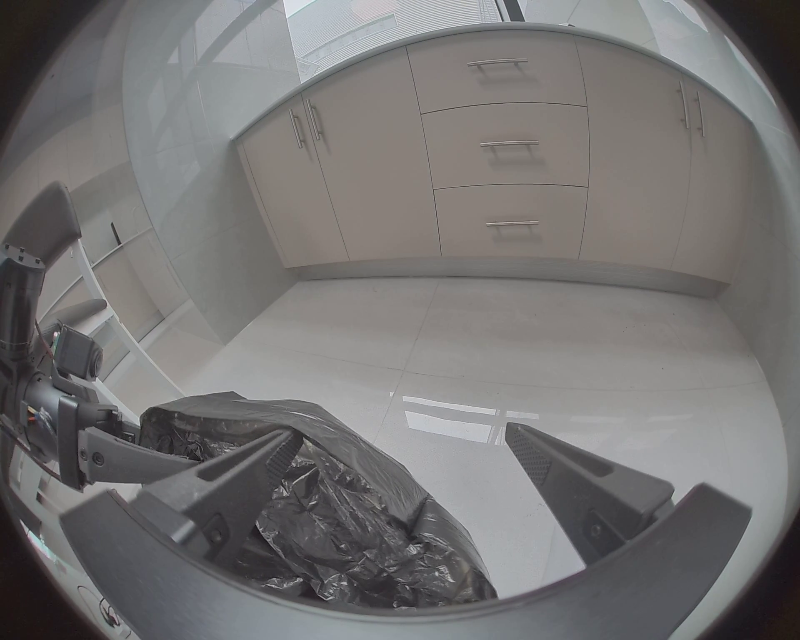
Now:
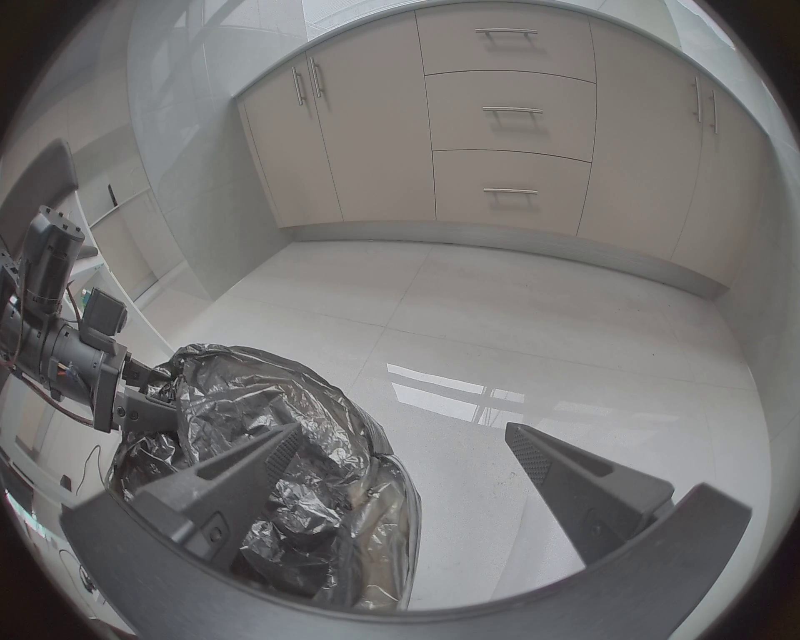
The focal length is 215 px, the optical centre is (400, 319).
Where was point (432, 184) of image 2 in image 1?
[436, 222]
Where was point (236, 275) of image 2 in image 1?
[246, 317]
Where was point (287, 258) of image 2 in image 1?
[295, 297]
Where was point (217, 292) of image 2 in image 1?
[228, 335]
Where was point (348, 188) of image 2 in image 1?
[353, 228]
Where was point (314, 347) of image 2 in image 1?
[334, 393]
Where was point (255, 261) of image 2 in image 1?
[264, 301]
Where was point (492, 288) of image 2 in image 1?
[502, 320]
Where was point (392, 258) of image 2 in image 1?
[401, 295]
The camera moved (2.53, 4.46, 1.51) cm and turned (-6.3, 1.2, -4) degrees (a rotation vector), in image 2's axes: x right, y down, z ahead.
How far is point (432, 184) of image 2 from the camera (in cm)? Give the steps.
In image 1: (436, 222)
Lens distortion: too large to triangulate
Depth by eye ≈ 59.5 cm
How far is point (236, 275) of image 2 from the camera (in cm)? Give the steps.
In image 1: (246, 317)
Lens distortion: too large to triangulate
Depth by eye ≈ 79.5 cm
